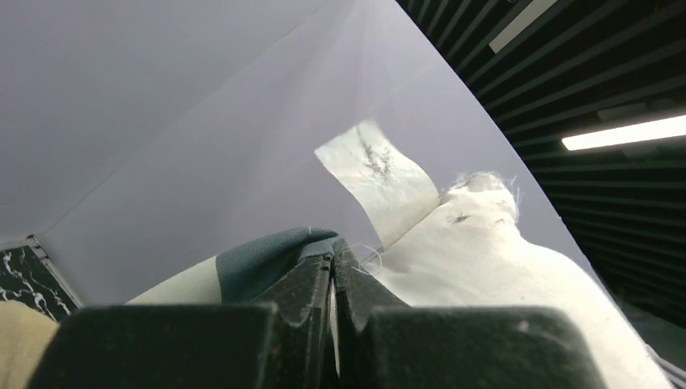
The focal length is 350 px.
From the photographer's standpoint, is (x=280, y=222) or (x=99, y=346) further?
(x=280, y=222)

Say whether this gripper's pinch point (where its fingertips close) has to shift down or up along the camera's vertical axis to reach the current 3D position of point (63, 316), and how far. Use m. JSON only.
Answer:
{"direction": "down", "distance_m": 0.229}

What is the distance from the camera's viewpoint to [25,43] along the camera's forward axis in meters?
0.44

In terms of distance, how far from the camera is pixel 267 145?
0.77 meters

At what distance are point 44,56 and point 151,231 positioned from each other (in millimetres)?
428

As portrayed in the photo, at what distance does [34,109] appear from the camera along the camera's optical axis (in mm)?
523

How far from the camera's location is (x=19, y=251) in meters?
0.73

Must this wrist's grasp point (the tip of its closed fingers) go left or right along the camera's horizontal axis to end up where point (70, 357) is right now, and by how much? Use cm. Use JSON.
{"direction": "left", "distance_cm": 2.1}

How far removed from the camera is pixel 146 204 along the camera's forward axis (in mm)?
795

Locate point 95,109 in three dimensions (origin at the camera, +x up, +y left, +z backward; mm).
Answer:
(154, 420, -602)

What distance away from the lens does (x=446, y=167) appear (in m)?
0.74

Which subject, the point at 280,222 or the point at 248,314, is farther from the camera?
the point at 280,222

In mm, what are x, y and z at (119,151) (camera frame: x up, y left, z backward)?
(101, 468, -745)

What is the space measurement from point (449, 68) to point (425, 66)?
4.8 cm

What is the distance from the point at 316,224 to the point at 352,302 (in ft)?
2.29

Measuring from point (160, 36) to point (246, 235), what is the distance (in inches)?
16.60

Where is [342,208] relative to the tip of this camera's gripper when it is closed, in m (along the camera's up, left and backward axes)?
(-0.005, -0.015, -0.617)

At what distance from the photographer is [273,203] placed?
77.7 cm

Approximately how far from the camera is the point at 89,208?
80.2 centimetres

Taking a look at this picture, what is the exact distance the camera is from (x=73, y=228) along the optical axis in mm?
807

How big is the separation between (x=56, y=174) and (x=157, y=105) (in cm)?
23.2

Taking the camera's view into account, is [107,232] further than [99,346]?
Yes

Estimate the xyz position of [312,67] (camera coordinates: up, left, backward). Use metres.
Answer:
(0.280, 0.052, -0.751)

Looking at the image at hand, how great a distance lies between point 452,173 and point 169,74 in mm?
594

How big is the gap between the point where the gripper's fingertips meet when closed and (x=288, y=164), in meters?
0.63
